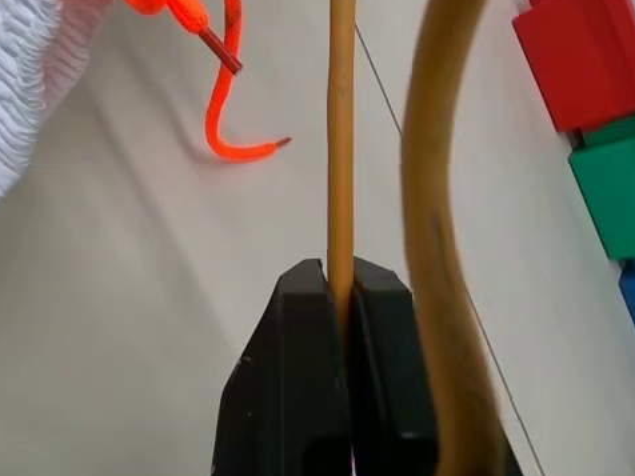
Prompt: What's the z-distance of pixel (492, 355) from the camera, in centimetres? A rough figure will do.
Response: ~32 centimetres

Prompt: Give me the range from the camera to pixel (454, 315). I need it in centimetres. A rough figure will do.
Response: ~6 centimetres

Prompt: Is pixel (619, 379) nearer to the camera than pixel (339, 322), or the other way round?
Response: pixel (339, 322)

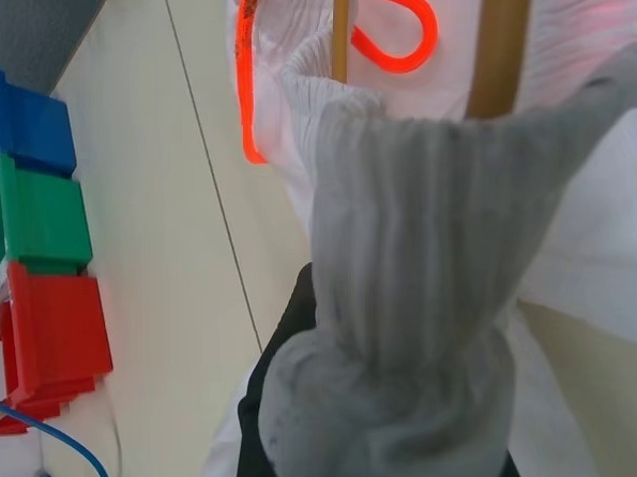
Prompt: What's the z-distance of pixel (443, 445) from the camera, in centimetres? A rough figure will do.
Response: ~8 centimetres

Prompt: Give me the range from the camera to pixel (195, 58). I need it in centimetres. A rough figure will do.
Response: ~34 centimetres

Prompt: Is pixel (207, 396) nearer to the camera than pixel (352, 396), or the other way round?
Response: pixel (352, 396)

